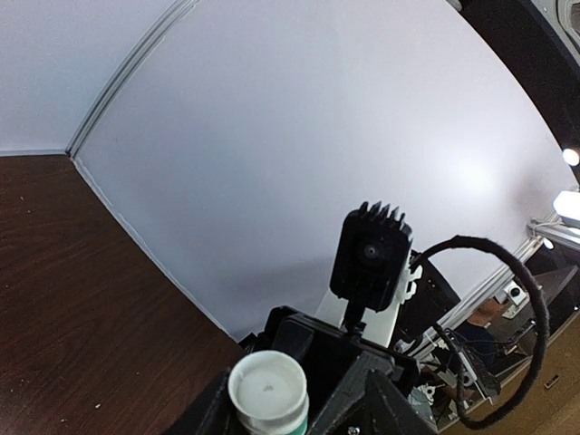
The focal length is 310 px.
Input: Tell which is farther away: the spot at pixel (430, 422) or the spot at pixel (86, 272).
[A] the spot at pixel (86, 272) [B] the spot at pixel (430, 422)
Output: [B]
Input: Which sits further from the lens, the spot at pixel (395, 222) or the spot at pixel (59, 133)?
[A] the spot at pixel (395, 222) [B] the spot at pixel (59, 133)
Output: [B]
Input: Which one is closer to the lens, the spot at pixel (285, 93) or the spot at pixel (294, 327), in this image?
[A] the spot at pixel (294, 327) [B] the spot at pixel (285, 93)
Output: [A]
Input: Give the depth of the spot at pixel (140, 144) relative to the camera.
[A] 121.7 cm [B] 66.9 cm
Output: [B]
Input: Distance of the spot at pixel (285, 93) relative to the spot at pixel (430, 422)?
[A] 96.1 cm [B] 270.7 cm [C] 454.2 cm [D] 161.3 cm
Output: [A]
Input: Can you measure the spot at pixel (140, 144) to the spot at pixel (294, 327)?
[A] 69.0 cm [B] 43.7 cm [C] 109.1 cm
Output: [A]
